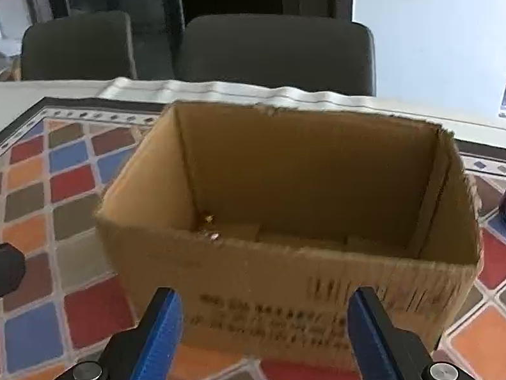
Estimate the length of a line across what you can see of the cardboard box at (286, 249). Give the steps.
Real size: about 20.0 cm
Edge pixels: (270, 361), (308, 109)
Size in pixels = sqrt((308 - 270)^2 + (361 - 109)^2) = 255 px
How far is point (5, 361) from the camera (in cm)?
29.4
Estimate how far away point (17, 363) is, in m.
0.295
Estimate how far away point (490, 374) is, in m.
0.270
